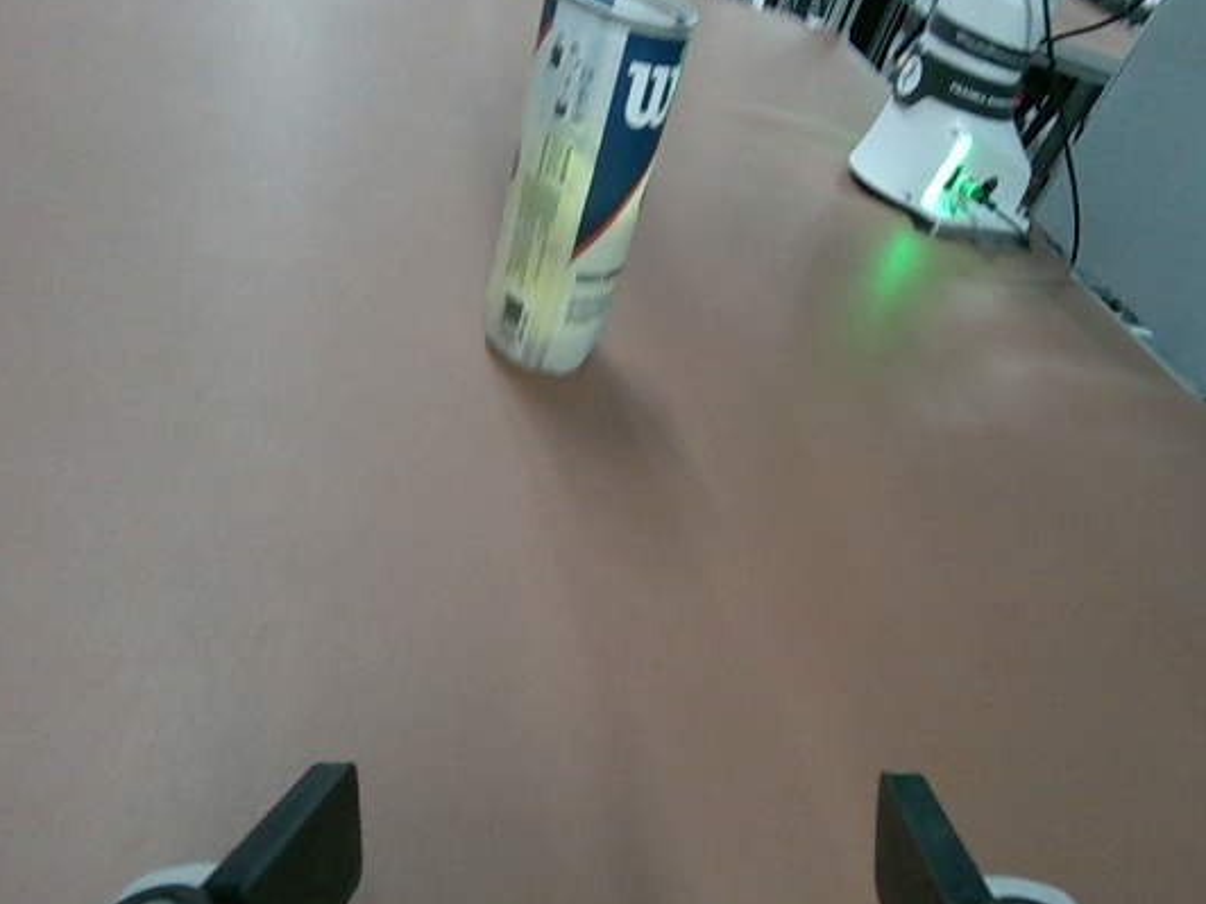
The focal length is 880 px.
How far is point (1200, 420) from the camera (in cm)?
79.7
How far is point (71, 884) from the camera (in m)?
0.274
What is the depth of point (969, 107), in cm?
88.0
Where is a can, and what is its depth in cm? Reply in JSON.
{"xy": [613, 35], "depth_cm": 40.8}
